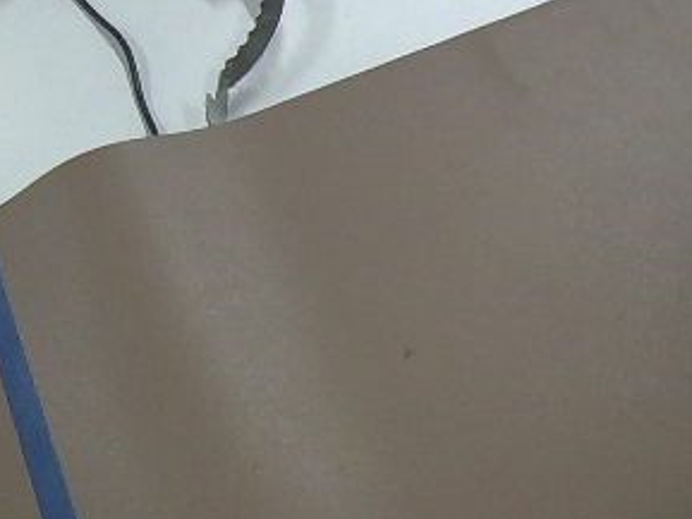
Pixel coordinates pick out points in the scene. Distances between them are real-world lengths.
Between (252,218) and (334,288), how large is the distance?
42 millimetres

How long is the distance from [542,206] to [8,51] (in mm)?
333

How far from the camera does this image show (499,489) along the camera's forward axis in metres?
0.338

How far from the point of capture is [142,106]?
1.875ft

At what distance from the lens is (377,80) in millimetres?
426

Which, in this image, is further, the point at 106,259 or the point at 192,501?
the point at 106,259

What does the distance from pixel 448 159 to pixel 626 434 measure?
0.122 m

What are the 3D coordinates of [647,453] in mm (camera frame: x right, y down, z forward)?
(94, 60, 337)

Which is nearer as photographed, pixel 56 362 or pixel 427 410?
pixel 427 410

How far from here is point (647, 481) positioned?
1.091 ft

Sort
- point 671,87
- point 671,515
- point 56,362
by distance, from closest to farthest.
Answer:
point 671,515 → point 56,362 → point 671,87

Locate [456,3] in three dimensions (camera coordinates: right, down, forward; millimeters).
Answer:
(57, -132, 586)

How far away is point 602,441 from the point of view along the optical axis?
34.2cm

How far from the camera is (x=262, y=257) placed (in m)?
0.393

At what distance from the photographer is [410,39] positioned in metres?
0.577

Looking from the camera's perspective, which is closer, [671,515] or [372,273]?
[671,515]

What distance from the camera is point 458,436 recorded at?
34.9cm

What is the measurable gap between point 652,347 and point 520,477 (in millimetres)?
62

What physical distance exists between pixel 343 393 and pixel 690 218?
0.134 m

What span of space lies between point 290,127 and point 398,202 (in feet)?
0.172

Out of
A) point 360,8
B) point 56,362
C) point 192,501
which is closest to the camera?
point 192,501

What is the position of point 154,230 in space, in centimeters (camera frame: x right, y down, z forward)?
(-6.6, -1.0, 40.3)

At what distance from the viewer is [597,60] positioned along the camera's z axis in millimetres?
418
